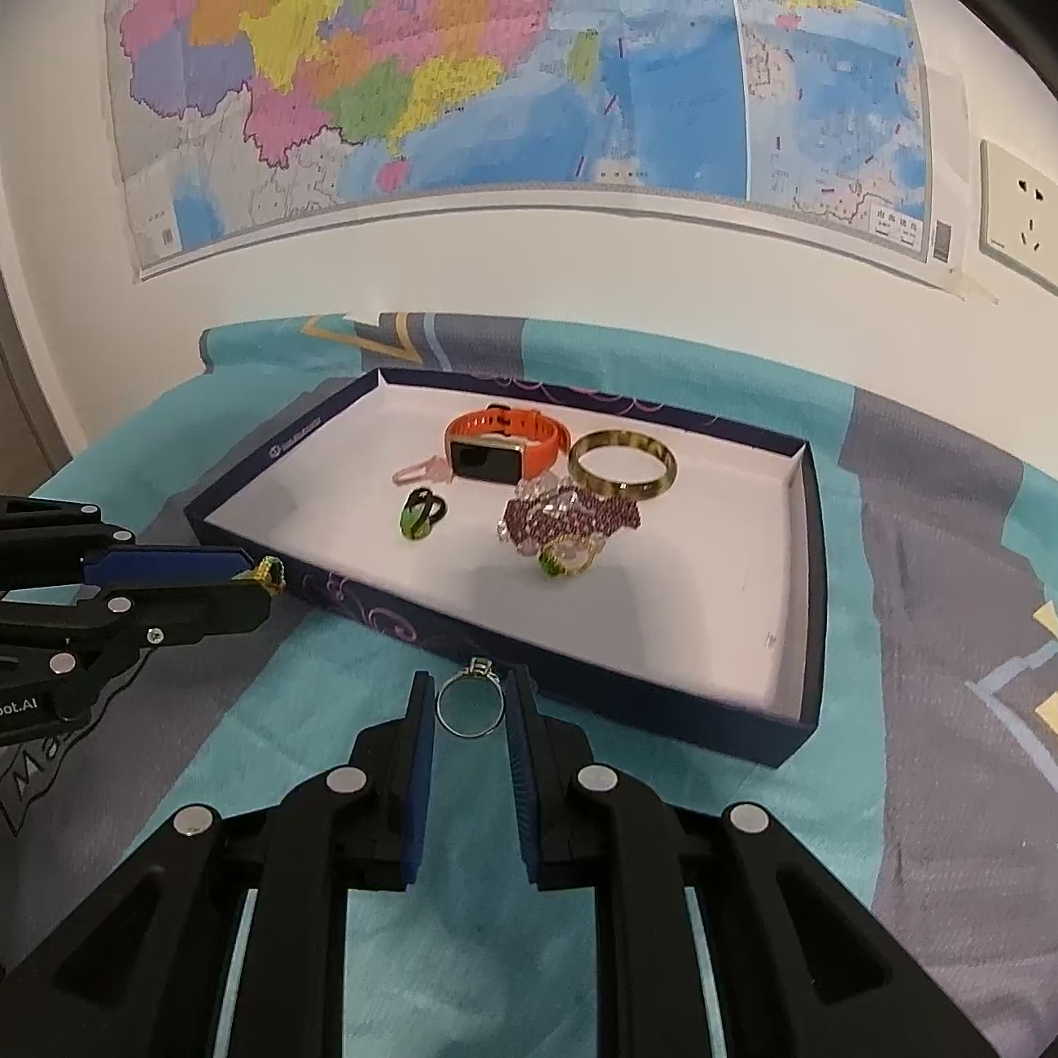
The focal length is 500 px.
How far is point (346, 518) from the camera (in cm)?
26.4
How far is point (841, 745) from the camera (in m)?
0.139
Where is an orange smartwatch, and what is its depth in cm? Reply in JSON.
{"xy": [502, 442], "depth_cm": 25.7}
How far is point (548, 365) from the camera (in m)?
0.360
